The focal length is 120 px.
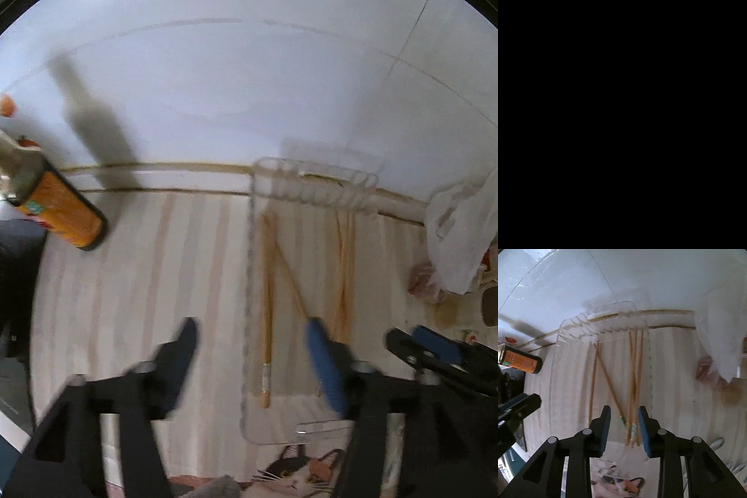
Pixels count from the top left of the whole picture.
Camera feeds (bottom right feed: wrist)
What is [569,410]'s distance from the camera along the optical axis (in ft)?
0.874

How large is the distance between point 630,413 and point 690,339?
0.200 meters

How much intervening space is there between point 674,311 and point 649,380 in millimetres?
150

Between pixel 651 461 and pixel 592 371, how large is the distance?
0.786ft

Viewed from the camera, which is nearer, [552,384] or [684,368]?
[684,368]

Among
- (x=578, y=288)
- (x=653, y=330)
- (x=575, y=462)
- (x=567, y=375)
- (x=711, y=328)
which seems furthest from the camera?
(x=567, y=375)

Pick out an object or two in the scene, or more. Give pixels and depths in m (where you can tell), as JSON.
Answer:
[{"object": "white plastic bag", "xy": [726, 331]}, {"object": "cat-print mat", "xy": [623, 486]}, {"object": "tray", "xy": [553, 371], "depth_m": 0.308}, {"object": "chopsticks", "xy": [633, 383], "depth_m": 0.232}]

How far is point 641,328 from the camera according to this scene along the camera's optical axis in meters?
0.248

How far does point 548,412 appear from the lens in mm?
287

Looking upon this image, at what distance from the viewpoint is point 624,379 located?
0.240 m

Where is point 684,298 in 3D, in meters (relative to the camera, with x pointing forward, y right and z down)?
(0.155, 0.108, -0.134)

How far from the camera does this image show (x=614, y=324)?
250mm

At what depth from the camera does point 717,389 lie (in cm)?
18.1

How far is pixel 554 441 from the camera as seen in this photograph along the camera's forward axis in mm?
60

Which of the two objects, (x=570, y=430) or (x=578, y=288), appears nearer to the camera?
(x=578, y=288)

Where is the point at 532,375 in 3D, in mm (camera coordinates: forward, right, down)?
(341, -330, 5)

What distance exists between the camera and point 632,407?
0.224m

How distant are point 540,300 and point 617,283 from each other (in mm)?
156
